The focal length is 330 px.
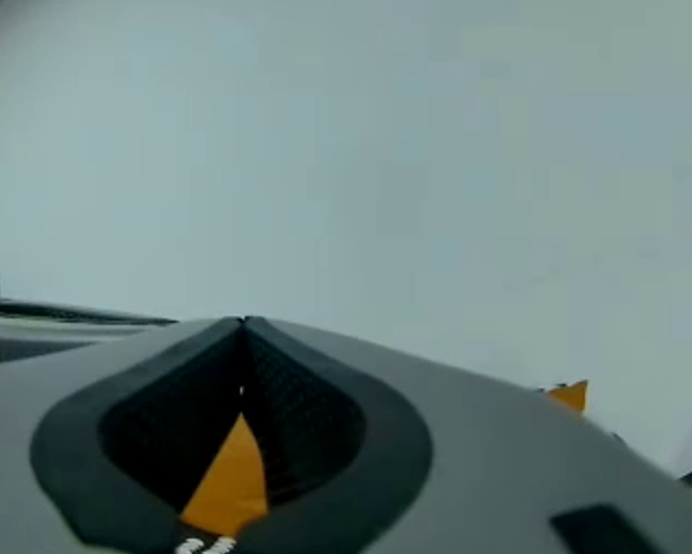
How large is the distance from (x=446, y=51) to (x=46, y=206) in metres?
1.559

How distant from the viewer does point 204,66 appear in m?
0.809

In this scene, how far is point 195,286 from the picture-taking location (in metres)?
0.959

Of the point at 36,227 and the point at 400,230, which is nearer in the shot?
the point at 400,230

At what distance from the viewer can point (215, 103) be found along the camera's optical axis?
2.733 ft

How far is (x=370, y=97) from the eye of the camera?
0.805 meters

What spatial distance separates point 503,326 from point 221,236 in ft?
2.643

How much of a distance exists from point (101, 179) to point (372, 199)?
0.938 meters

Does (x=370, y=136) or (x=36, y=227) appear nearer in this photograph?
(x=370, y=136)

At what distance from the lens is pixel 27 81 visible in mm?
854

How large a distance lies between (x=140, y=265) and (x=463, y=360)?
100.2cm

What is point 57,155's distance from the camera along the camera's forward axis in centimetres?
91.7

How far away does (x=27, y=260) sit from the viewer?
1.030 m

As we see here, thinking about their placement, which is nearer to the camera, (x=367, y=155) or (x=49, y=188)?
(x=367, y=155)

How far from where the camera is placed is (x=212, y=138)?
2.816 ft

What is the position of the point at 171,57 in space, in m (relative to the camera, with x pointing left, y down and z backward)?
(0.558, -0.705, -0.806)

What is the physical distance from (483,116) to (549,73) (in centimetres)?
23.7

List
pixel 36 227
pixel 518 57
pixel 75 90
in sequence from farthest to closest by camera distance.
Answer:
pixel 36 227
pixel 75 90
pixel 518 57

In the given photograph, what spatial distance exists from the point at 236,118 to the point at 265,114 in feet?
0.300

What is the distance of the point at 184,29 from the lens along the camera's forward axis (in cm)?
78.0

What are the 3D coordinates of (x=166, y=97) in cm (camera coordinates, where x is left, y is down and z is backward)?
(56.8, -56.3, -83.8)

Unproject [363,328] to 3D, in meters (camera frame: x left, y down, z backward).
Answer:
(-0.047, 0.136, -0.934)

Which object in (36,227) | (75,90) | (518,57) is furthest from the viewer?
(36,227)
